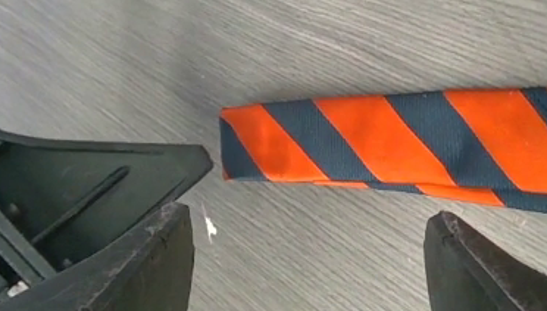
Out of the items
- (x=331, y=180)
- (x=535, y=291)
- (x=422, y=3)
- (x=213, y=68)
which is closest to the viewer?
(x=535, y=291)

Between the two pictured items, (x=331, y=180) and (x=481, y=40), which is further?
(x=331, y=180)

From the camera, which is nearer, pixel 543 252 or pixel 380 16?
pixel 543 252

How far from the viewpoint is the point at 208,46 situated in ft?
1.093

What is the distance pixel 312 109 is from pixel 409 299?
0.088 metres

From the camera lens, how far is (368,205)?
0.269 m

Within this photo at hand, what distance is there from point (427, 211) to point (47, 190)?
0.153 m

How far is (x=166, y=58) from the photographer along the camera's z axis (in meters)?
0.362

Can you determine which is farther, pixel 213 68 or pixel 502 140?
pixel 213 68

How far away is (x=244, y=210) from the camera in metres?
0.333

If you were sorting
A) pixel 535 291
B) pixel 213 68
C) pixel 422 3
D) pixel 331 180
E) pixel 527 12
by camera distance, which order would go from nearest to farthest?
pixel 535 291 → pixel 527 12 → pixel 422 3 → pixel 331 180 → pixel 213 68

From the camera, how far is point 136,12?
1.242 ft

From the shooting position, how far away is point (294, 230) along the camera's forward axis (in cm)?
30.6

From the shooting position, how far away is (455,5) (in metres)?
0.223

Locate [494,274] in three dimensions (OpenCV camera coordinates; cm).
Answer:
(3.5, 1.9, 9.8)

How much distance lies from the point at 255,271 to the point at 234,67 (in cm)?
10.6

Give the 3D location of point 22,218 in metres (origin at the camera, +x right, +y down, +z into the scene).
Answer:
(-0.099, 0.025, 0.261)

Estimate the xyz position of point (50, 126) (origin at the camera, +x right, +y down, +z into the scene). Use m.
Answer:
(-0.164, -0.022, 0.486)

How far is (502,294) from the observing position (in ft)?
0.296

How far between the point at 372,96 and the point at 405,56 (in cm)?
2.0

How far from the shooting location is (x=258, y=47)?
0.999 ft

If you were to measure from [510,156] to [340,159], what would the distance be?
0.072 meters
